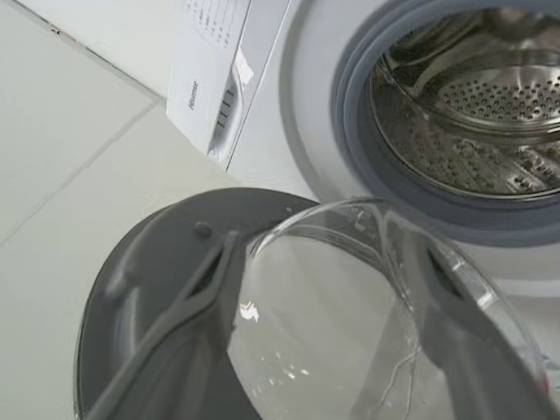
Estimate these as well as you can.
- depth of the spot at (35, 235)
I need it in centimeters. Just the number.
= 133.9
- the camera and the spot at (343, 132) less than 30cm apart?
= no
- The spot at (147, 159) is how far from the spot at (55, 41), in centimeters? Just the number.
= 64.1
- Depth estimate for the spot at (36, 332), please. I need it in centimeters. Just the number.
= 117.3
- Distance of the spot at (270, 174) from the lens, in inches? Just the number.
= 23.7
